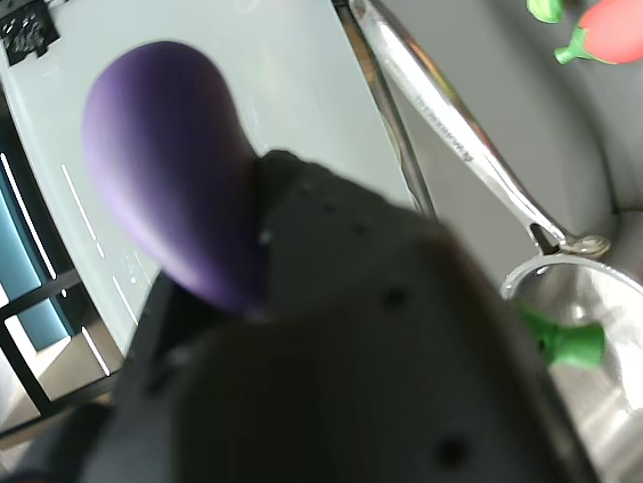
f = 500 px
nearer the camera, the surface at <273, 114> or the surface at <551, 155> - The surface at <551, 155>
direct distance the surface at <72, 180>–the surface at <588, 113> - 0.47 metres
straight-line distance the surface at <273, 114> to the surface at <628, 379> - 0.44 metres
